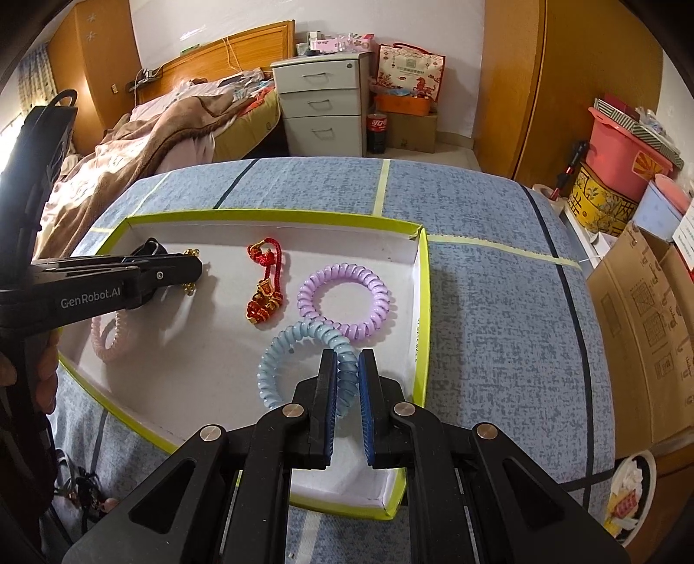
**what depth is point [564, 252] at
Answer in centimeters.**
roughly 17.2 centimeters

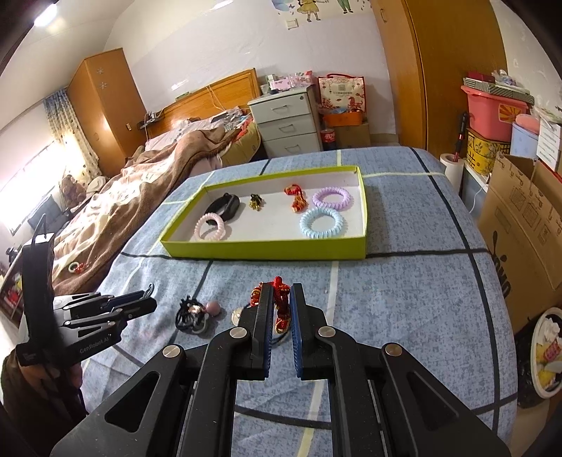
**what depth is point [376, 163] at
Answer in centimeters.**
roughly 33.8 centimeters

